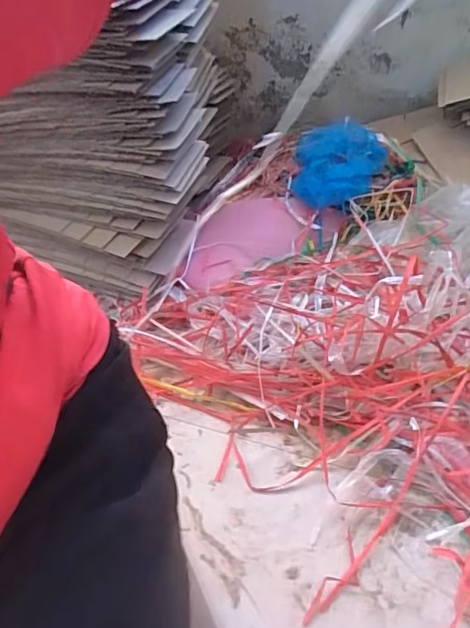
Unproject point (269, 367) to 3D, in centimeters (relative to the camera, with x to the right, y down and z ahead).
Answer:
(5.9, 9.1, 82.7)

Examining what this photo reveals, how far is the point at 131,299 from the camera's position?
1004 mm

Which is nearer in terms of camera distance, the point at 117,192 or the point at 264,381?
the point at 264,381

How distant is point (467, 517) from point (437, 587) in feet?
0.32

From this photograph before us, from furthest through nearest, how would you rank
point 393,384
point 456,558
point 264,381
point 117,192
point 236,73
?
point 236,73, point 117,192, point 264,381, point 393,384, point 456,558

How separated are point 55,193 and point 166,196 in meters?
0.23

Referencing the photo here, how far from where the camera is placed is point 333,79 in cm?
117.9

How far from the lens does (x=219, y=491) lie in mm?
750

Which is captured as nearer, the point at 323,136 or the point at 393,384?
the point at 393,384

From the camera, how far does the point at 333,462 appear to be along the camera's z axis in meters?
0.75

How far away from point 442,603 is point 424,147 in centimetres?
89.7

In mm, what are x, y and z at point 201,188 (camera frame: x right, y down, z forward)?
(-84, -310, 1208)

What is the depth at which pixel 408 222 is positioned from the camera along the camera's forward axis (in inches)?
37.00

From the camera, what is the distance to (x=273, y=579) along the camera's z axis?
25.83 inches

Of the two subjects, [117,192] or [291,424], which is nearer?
[291,424]

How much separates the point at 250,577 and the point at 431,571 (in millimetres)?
236

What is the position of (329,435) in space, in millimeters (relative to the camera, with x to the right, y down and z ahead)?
(152, 197, 791)

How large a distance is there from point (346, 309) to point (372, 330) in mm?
92

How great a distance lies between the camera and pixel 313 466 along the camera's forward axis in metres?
0.75

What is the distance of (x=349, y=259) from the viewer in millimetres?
925

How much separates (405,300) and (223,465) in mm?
413

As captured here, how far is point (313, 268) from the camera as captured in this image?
3.027 feet

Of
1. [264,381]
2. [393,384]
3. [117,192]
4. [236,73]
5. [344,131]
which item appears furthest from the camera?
[236,73]
